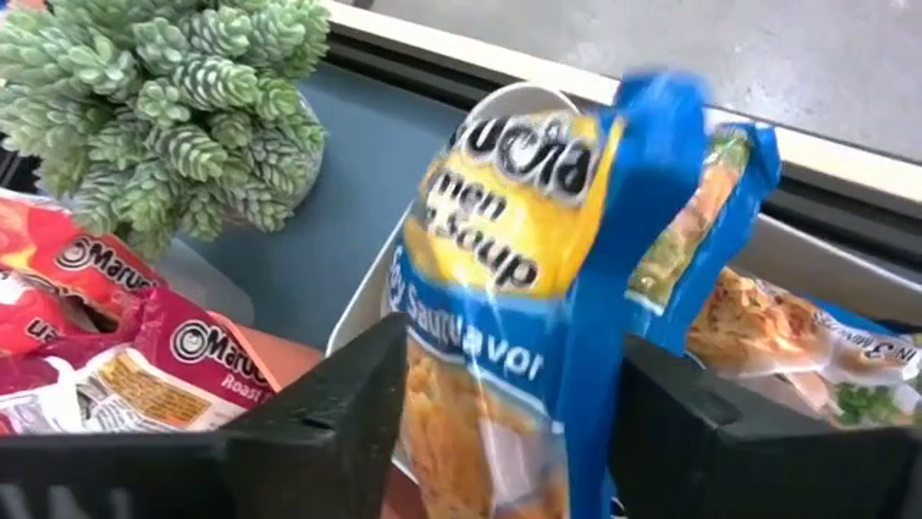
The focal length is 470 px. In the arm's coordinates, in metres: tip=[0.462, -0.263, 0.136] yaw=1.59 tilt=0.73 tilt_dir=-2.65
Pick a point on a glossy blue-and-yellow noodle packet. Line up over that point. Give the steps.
Glossy blue-and-yellow noodle packet: pixel (533, 302)
Spot straight below the gripper: (503, 337)
Gap right in the picture ≈ 0.014 m
Gap up in the picture ≈ 0.003 m
Picture right, in the arm's axes = (cos(yaw), sin(yaw)) = (cos(1.59), sin(1.59)) = (-0.019, 1.000)
Picture up, in the arm's axes = (-sin(yaw), cos(yaw)) = (-1.000, -0.019)
Move = gap right × picture right + gap up × picture up = 0.014 × (-0.019, 1.000) + 0.003 × (-1.000, -0.019) = (-0.003, 0.014) m
Target = tip + move = (0.462, -0.263) + (-0.003, 0.014) = (0.459, -0.249) m
Distance to move = √((-0.003)² + 0.014²) = 0.014 m
Lined up before the move (within 0.02 m)? 0.014 < 0.02, so yes
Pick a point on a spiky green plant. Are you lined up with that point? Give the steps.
Spiky green plant: pixel (172, 100)
Spot straight below the gripper: (503, 337)
Gap right in the picture ≈ -0.127 m
Gap up in the picture ≈ 0.094 m
Picture right, in the arm's axes = (cos(yaw), sin(yaw)) = (cos(1.59), sin(1.59)) = (-0.019, 1.000)
Picture up, in the arm's axes = (-sin(yaw), cos(yaw)) = (-1.000, -0.019)
Move = gap right × picture right + gap up × picture up = -0.127 × (-0.019, 1.000) + 0.094 × (-1.000, -0.019) = (-0.092, -0.129) m
Target = tip + move = (0.462, -0.263) + (-0.092, -0.129) = (0.370, -0.392) m
Distance to move = √((-0.092)² + (-0.129)²) = 0.158 m
Lined up (within 0.02 m)? 0.158 ≥ 0.02, so no
